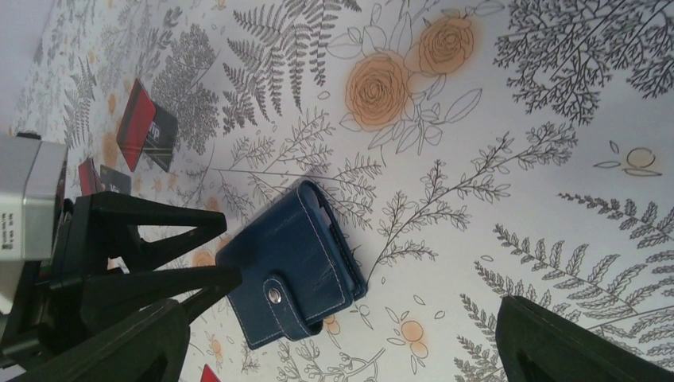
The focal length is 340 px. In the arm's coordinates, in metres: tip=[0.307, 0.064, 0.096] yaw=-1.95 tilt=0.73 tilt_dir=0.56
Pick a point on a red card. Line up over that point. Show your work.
Red card: pixel (141, 111)
Spot straight below the gripper: (453, 257)
Offset right in the image ≈ -0.313 m
Offset up in the image ≈ 0.110 m
Image right, in the arm's axes = (cos(yaw), sin(yaw)) = (cos(-1.95), sin(-1.95)) = (-0.370, -0.929)
Image up, in the arm's axes = (-sin(yaw), cos(yaw)) = (0.929, -0.370)
Move = offset right × image right + offset up × image up = -0.313 × (-0.370, -0.929) + 0.110 × (0.929, -0.370) = (0.218, 0.250) m
Goal = tip + move = (0.307, 0.064) + (0.218, 0.250) = (0.525, 0.314) m
Distance to move = √(0.218² + 0.250²) = 0.332 m
Lined up to begin with (within 0.02 m)? 0.332 ≥ 0.02, so no
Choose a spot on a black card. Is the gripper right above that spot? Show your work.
Black card: pixel (160, 141)
Spot straight below the gripper: (453, 257)
Offset right in the image ≈ -0.280 m
Offset up in the image ≈ 0.077 m
Image right, in the arm's axes = (cos(yaw), sin(yaw)) = (cos(-1.95), sin(-1.95)) = (-0.370, -0.929)
Image up, in the arm's axes = (-sin(yaw), cos(yaw)) = (0.929, -0.370)
Move = offset right × image right + offset up × image up = -0.280 × (-0.370, -0.929) + 0.077 × (0.929, -0.370) = (0.175, 0.232) m
Goal = tip + move = (0.307, 0.064) + (0.175, 0.232) = (0.482, 0.296) m
Distance to move = √(0.175² + 0.232²) = 0.291 m
Lined up (within 0.02 m)? 0.291 ≥ 0.02, so no
